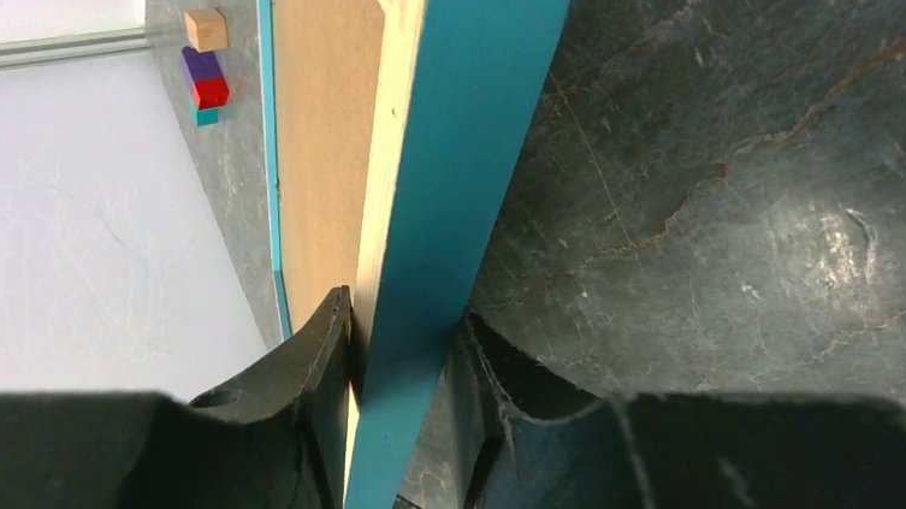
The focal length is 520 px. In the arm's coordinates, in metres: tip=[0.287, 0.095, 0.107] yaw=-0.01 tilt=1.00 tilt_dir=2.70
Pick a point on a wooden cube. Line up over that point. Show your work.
Wooden cube: at (206, 22)
Going straight down, the gripper lands at: (616, 209)
Gap right in the picture ≈ -0.437 m
Gap up in the picture ≈ 0.022 m
Picture right, in the arm's axes = (cos(yaw), sin(yaw)) = (cos(-0.01), sin(-0.01)) = (1.000, -0.010)
Picture up, in the arm's axes = (-sin(yaw), cos(yaw)) = (0.010, 1.000)
Move = gap right × picture right + gap up × picture up = -0.437 × (1.000, -0.010) + 0.022 × (0.010, 1.000) = (-0.437, 0.026) m
Target = tip + move = (0.287, 0.095) + (-0.437, 0.026) = (-0.150, 0.121) m
Length of the move = √((-0.437)² + 0.026²) = 0.438 m
Already lined up (within 0.02 m)? 0.438 ≥ 0.02, so no
